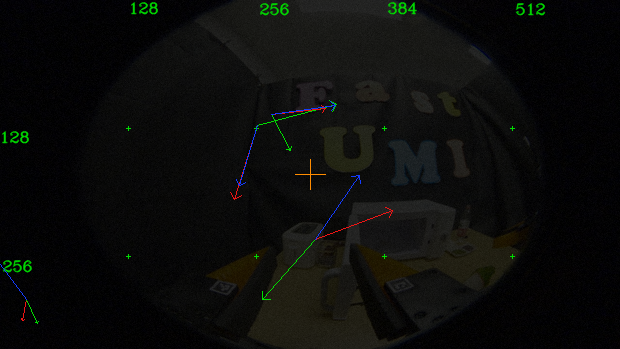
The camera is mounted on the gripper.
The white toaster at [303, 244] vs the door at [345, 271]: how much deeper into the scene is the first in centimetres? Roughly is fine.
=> Roughly 33 centimeters.
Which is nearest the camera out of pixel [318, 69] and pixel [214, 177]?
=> Pixel [214, 177].
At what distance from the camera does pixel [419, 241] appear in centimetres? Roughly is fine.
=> Roughly 48 centimeters.
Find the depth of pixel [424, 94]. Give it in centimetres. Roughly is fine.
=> Roughly 83 centimeters.
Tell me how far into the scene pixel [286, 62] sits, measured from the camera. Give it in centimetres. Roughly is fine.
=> Roughly 200 centimeters.
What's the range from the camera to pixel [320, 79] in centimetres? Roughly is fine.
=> Roughly 106 centimeters.
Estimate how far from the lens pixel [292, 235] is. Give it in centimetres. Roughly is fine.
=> Roughly 56 centimeters.
